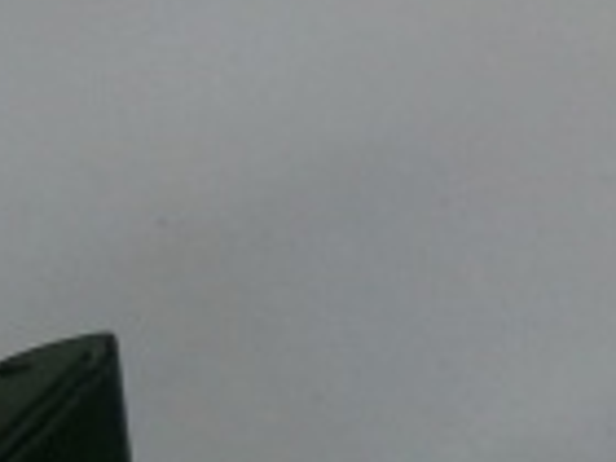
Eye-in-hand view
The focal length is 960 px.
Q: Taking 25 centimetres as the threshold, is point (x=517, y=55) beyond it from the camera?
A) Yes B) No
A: B
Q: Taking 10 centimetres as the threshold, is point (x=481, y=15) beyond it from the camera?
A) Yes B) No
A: A
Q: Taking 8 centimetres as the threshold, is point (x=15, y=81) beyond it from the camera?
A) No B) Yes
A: B
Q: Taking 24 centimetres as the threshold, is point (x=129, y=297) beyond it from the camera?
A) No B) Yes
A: A
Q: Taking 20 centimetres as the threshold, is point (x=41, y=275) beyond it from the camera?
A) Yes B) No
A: B
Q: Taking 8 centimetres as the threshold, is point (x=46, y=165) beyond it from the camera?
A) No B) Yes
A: B
